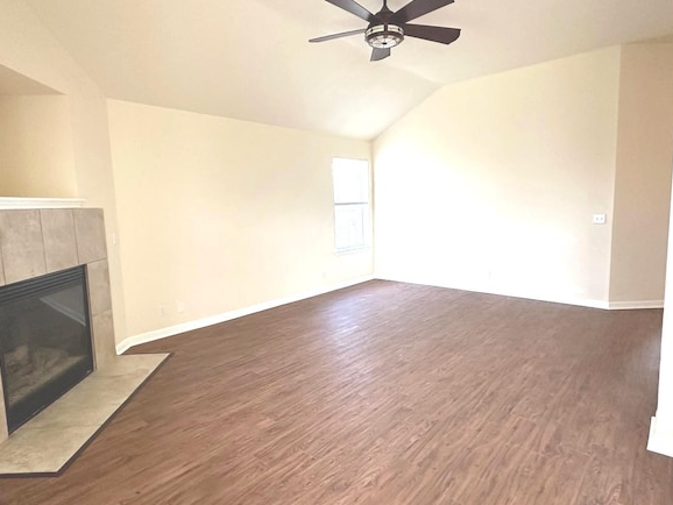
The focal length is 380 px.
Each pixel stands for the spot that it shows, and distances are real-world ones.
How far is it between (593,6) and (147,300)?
5.30 metres

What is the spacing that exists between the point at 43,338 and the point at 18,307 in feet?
1.25

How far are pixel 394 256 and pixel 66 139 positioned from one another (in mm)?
5160

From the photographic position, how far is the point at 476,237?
5.89 meters

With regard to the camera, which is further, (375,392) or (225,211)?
(225,211)

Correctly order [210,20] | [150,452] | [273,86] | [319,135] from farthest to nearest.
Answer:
[319,135]
[273,86]
[210,20]
[150,452]

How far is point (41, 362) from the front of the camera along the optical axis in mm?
2787

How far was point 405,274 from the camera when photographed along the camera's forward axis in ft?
22.4

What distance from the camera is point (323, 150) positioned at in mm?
6029

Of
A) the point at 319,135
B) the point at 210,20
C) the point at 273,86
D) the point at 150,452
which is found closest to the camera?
the point at 150,452

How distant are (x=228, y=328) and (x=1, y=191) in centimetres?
249

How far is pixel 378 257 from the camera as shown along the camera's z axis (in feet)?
23.6

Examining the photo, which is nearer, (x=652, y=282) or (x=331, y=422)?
(x=331, y=422)

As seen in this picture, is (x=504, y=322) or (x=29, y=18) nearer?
(x=29, y=18)

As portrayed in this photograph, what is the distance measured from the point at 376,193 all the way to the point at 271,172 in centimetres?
238

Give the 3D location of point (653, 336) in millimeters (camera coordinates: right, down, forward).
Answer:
(3207, 850, 3900)

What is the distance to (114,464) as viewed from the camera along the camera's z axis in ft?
7.05

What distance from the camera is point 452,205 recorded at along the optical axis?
607cm

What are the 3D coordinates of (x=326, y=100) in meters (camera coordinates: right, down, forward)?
(-0.14, -2.06, 5.09)

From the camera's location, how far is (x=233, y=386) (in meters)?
3.04

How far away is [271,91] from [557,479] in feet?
14.4

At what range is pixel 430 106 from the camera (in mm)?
6052

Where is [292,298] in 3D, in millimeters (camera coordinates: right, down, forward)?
(-662, 690, 5718)
